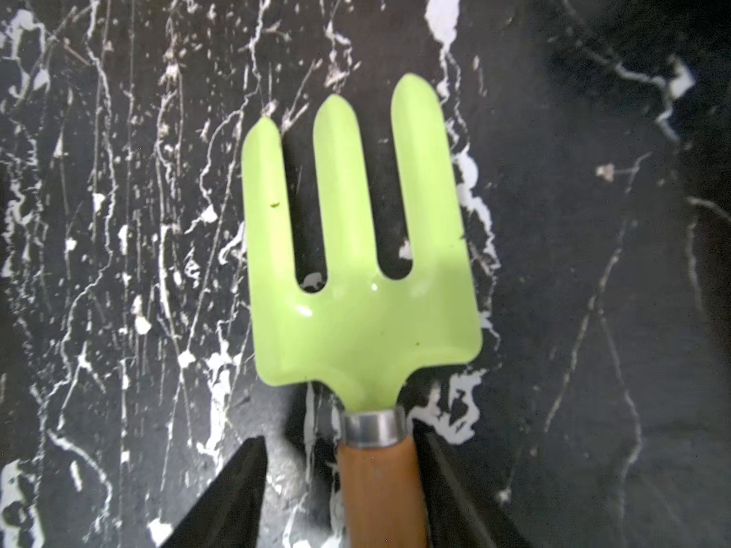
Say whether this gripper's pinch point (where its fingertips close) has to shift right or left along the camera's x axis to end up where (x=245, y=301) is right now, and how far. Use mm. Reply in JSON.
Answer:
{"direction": "left", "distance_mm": 37}

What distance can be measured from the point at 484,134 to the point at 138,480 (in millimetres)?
166

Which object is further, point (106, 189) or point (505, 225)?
point (106, 189)

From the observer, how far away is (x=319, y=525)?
0.09 m

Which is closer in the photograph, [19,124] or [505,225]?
[505,225]

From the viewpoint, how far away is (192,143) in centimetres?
11.4

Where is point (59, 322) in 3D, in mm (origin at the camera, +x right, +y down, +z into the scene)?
(-127, 19, 118)

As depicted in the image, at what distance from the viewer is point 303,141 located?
10.7cm

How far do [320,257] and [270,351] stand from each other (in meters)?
0.03

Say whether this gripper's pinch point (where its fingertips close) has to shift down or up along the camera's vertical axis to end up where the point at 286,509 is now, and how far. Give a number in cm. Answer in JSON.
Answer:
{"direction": "down", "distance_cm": 1.9}

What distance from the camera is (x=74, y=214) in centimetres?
12.0

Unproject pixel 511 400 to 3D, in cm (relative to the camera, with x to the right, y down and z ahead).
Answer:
(4.1, 3.4, 9.1)

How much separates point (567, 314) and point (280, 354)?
83 millimetres

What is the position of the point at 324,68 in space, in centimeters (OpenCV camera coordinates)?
(-1.5, -6.7, 10.7)

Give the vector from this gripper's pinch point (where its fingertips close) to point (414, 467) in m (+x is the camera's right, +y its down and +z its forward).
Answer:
(0.018, -0.007, -0.018)

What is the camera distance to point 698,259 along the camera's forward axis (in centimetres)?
8.8

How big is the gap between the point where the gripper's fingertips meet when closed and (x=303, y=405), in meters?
0.02

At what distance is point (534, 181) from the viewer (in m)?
0.10

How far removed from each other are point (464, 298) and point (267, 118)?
0.09 m

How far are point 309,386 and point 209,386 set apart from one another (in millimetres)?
38

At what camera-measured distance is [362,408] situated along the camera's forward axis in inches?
3.15

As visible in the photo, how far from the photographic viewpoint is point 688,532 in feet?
0.28

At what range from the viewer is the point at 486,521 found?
2.49 inches

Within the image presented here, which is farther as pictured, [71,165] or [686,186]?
[71,165]

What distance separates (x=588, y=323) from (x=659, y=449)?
1.35 inches
